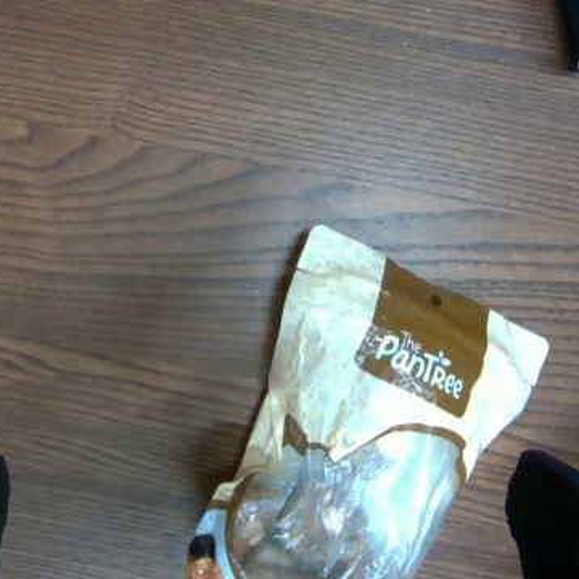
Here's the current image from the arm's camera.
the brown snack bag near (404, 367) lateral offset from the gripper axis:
8 cm right
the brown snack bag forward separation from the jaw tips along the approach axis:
15 cm
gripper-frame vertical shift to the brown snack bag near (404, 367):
8 cm down
